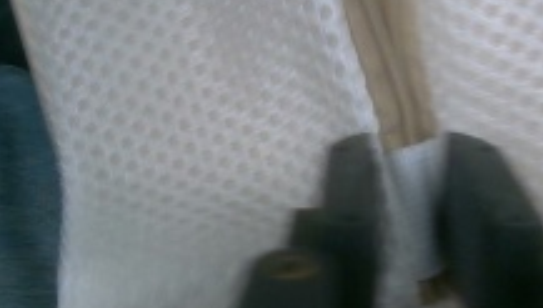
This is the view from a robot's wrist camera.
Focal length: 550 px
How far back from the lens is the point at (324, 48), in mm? 95 mm
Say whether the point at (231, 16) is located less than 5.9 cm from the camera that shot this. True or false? false
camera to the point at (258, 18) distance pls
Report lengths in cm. 9.9 cm
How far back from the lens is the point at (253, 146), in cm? 9.8 cm
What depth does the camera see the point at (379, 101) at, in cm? 9.4 cm
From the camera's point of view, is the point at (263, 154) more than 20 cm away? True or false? false
